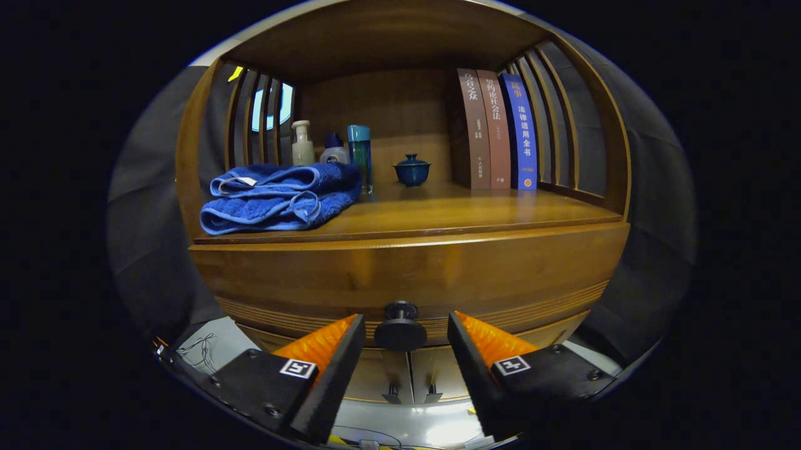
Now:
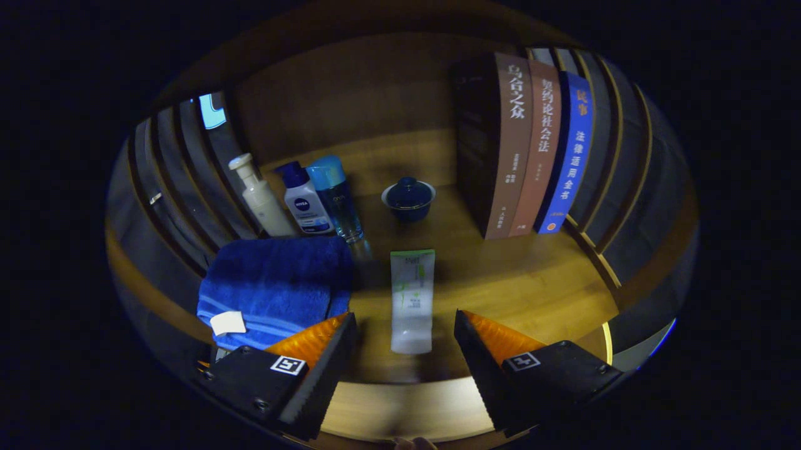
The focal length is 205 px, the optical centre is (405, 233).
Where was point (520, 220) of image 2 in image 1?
[497, 172]
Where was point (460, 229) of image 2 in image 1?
[450, 187]
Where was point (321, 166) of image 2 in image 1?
[354, 126]
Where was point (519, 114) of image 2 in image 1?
[474, 97]
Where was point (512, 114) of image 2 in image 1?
[470, 97]
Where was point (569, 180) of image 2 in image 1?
[526, 139]
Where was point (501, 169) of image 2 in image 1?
[470, 131]
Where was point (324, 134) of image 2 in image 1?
hidden
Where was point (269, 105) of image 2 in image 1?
[323, 107]
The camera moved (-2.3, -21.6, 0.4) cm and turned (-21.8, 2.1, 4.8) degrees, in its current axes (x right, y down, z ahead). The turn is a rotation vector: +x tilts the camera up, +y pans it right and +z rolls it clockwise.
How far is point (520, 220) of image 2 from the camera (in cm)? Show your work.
Match in image 1: (497, 172)
Lens distortion: too large to triangulate
Estimated depth: about 24.0 cm
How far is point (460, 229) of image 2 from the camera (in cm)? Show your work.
Match in image 1: (450, 187)
Lens distortion: too large to triangulate
Estimated depth: about 28.7 cm
